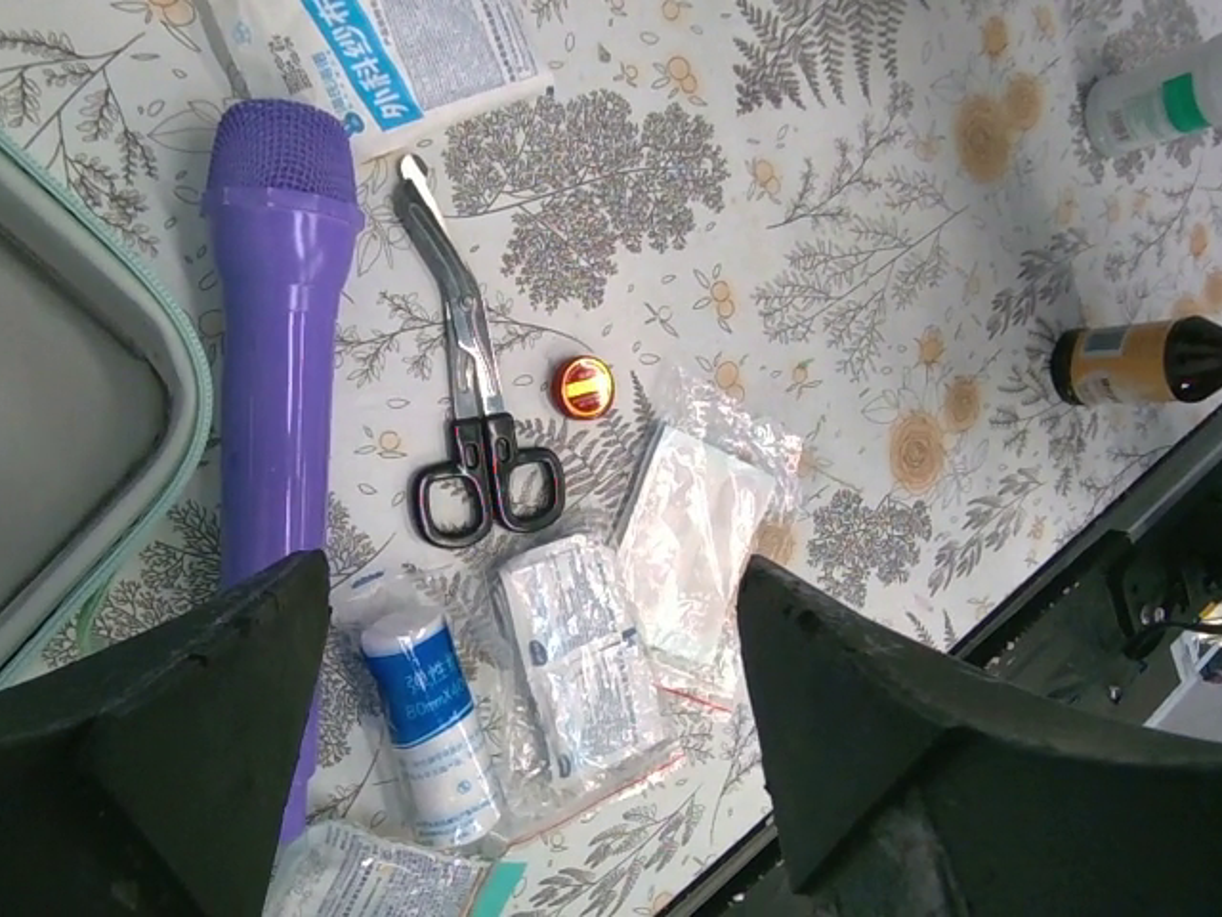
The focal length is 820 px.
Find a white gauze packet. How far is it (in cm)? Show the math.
Location: (407, 65)
Edges: (243, 81), (550, 81)
Apparent size = 550 − 243 = 307 px
True size ≈ 11.2 cm
Distance = focal length × true size / apparent size = 820 × 11.2 / 307 = 29.9 cm
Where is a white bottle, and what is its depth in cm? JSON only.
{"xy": [1194, 90], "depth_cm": 42.2}
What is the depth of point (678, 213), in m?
0.35
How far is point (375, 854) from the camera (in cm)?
27.8
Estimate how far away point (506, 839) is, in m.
0.33
